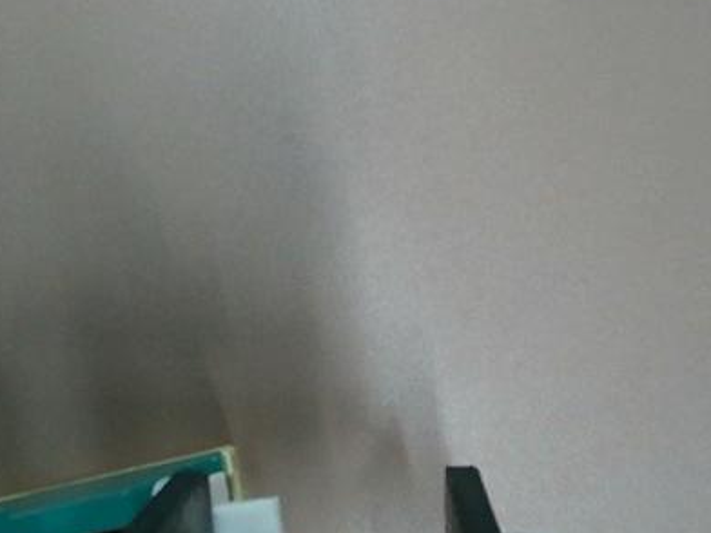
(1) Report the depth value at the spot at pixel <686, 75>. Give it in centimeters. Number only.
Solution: 23.7
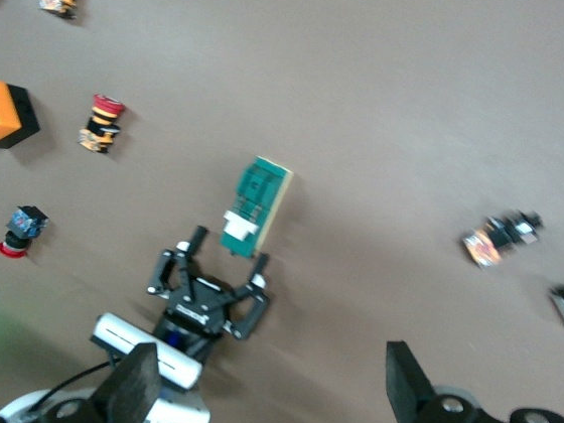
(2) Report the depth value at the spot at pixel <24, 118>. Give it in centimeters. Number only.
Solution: 59.8
